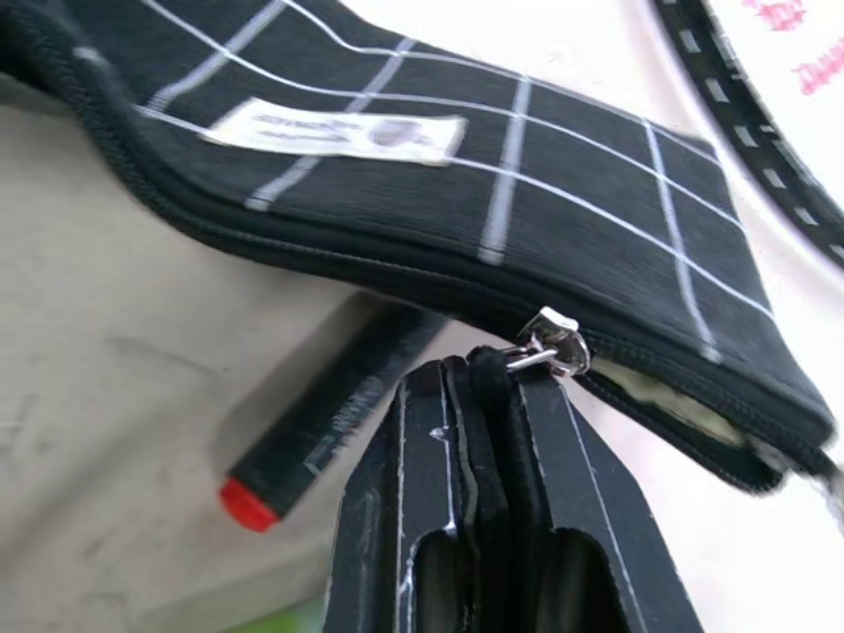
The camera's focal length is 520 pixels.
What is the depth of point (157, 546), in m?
0.12
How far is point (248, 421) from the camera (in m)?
0.13
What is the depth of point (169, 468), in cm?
12.2
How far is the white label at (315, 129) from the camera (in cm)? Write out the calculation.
Physical size ≈ 5.1 cm
Edge pixels: (219, 121), (459, 143)
Apparent size = √((459 − 219)² + (143 − 121)²) = 241 px
Distance = focal length × physical size / apparent size = 520 × 5.1 / 241 = 11.0 cm
